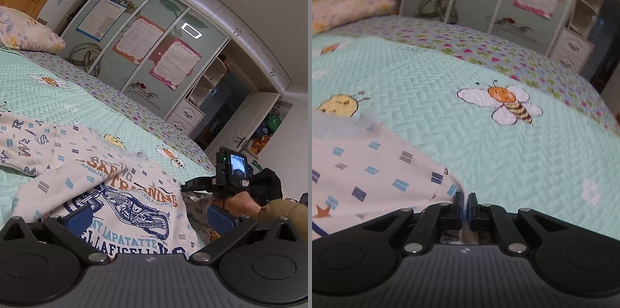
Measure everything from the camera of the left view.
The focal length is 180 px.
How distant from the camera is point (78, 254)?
57 mm

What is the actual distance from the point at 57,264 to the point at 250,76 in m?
3.493

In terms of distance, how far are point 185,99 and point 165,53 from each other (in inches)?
27.59

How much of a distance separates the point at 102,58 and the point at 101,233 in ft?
7.929

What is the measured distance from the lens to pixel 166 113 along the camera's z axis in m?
2.427

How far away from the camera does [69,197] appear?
0.205 meters

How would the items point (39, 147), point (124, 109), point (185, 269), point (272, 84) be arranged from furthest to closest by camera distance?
point (272, 84) → point (124, 109) → point (39, 147) → point (185, 269)

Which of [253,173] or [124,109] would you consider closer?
[124,109]

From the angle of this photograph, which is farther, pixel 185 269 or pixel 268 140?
pixel 268 140

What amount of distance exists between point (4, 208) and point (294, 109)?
3.064 metres

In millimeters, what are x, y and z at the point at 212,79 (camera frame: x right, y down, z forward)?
(1003, -1285, 2749)

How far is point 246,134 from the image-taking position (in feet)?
8.279

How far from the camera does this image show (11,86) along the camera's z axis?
344 mm

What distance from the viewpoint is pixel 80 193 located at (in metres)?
0.225

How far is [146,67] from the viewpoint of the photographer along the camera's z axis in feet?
7.110

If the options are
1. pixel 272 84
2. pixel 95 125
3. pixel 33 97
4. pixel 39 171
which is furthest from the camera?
pixel 272 84

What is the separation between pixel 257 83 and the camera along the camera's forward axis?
8.849ft

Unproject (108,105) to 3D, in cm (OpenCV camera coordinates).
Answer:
(-22.4, -24.1, 83.3)

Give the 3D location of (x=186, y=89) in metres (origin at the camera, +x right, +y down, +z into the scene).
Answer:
(0.444, -0.895, 2.316)

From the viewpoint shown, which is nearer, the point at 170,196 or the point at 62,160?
the point at 62,160

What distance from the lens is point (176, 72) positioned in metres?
2.219

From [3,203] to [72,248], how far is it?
0.151 meters

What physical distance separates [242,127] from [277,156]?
905mm
